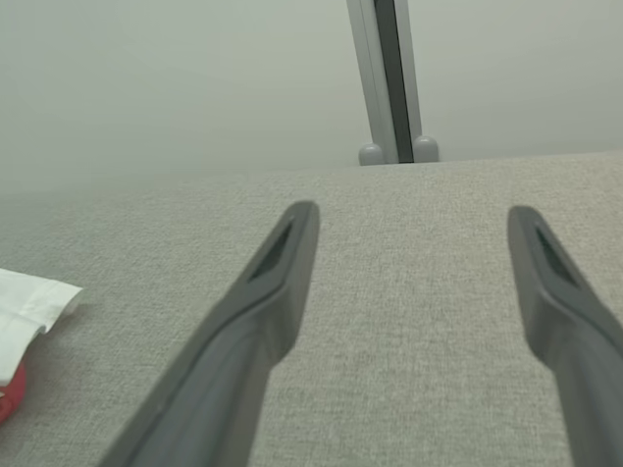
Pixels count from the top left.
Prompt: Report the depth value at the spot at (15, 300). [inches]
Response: 10.8 in.

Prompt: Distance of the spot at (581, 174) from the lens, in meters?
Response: 0.319 m.

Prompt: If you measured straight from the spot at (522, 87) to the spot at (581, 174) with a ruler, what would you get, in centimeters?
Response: 36.6 cm.

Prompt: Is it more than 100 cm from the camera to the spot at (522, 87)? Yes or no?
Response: No.

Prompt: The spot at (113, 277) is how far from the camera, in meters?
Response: 0.333 m.

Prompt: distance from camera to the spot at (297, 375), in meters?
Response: 0.220 m.

